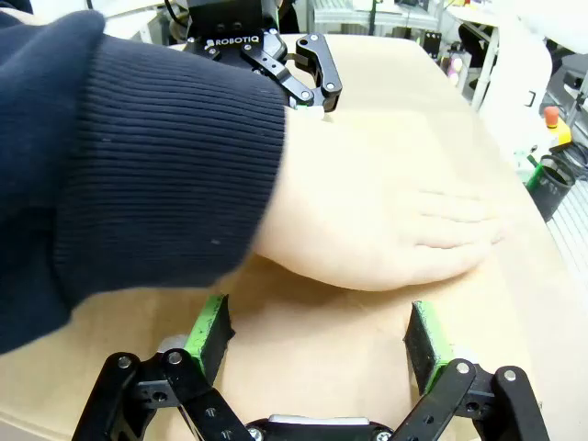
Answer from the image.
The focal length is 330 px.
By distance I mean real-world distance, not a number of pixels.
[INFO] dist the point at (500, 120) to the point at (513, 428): 625 mm.
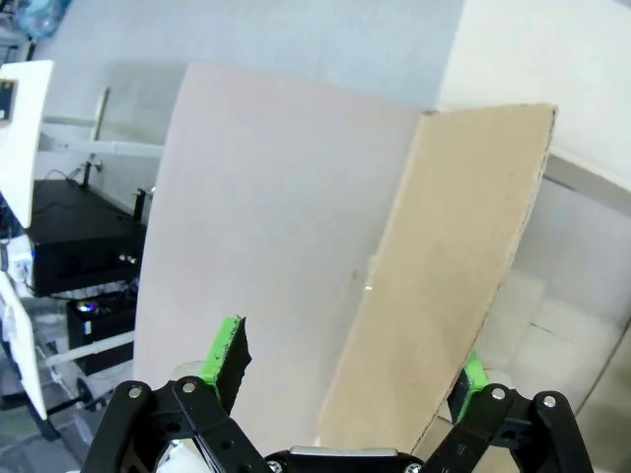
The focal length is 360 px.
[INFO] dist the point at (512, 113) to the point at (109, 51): 2506 mm.
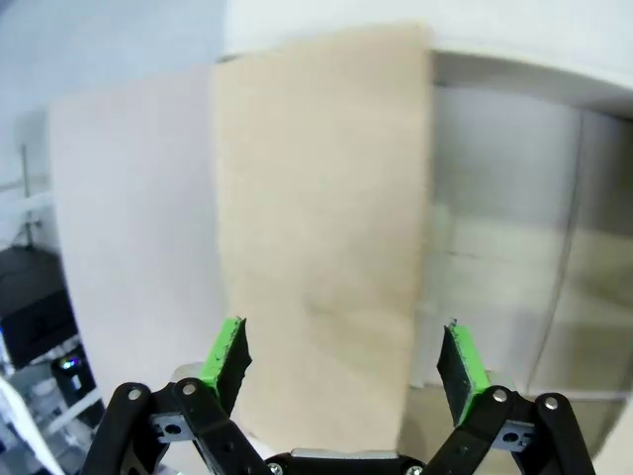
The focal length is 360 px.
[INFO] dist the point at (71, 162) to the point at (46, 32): 1852 mm.
